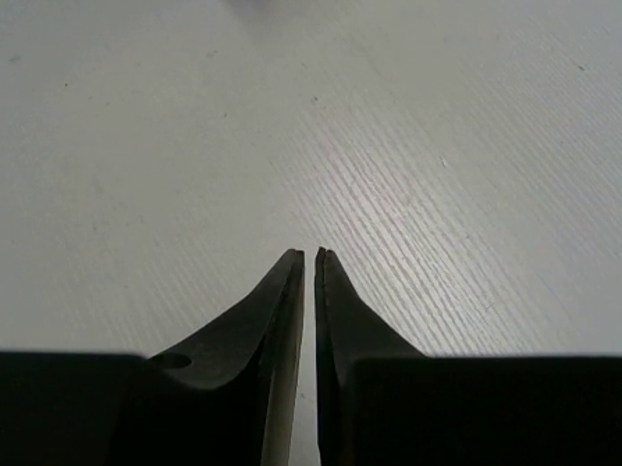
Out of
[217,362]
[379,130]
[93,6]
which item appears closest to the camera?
[217,362]

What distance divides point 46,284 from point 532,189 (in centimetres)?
27.2

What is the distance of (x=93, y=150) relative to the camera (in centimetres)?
31.9

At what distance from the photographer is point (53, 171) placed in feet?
1.04

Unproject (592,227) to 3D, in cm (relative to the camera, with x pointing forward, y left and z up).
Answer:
(29.0, -15.3, 0.3)

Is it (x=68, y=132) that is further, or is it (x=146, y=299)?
(x=68, y=132)

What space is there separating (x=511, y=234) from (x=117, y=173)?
8.81 inches

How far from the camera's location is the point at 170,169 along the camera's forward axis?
0.31m

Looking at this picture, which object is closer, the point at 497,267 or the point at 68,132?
the point at 497,267

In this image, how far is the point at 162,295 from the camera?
0.30 metres

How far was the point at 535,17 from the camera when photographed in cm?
32.0

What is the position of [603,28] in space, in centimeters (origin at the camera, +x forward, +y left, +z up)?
(31.5, -17.8, 12.4)

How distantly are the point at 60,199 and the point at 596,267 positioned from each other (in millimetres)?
299

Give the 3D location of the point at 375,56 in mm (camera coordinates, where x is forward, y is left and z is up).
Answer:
(321, -39, 106)

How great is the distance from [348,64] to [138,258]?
16.4 cm

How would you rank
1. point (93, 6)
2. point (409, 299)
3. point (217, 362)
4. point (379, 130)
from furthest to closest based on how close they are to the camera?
point (93, 6) > point (379, 130) > point (409, 299) > point (217, 362)

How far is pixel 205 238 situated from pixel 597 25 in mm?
266

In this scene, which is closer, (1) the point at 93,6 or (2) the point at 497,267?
(2) the point at 497,267

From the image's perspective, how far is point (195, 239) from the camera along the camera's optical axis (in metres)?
0.30

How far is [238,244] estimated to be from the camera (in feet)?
0.99

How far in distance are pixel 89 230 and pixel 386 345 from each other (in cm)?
26.0

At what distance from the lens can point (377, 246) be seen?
29.5 cm

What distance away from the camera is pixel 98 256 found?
1.000ft
